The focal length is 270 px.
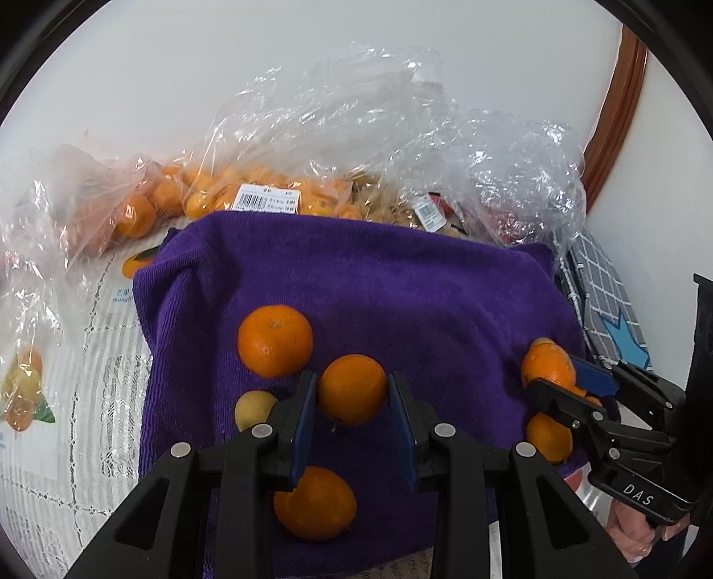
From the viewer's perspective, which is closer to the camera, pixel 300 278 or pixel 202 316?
pixel 202 316

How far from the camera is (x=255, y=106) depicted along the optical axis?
0.20 m

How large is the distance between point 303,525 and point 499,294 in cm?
25.5

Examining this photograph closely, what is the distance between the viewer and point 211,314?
14.9 cm

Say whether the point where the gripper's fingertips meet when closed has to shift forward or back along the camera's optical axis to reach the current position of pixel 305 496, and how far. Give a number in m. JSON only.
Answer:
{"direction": "back", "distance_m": 0.045}

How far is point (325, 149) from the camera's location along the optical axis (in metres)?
0.24

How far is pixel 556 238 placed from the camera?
273 millimetres

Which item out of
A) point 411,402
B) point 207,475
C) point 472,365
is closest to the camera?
point 207,475

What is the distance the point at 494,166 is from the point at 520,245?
3.94 inches

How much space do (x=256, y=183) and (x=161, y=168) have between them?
0.12m

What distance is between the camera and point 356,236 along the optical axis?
0.21 meters

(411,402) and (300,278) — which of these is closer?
(411,402)

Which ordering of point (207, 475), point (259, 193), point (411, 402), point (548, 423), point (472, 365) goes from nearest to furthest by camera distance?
1. point (207, 475)
2. point (411, 402)
3. point (548, 423)
4. point (472, 365)
5. point (259, 193)

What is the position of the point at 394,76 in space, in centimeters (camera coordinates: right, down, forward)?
(4.8, -26.9, 23.0)

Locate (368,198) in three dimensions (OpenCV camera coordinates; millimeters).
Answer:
(15, -106, 249)

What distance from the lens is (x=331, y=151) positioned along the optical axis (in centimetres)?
24.3

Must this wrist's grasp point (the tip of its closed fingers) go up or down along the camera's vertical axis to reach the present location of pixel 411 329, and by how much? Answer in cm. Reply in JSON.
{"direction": "up", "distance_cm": 2.0}

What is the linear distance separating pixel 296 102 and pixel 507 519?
0.32m

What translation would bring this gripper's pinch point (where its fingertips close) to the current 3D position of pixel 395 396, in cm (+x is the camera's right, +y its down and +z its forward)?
(1.7, -0.1, -3.1)

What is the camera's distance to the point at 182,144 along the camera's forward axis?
0.22 metres

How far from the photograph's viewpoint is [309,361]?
6.10 inches

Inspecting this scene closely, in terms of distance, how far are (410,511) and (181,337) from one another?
0.477ft

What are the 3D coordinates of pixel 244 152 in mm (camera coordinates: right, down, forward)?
(-101, -146, 212)

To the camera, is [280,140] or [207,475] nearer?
[207,475]

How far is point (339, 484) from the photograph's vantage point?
96mm

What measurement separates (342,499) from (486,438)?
0.350 feet

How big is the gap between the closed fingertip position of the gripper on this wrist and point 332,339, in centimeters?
4.3
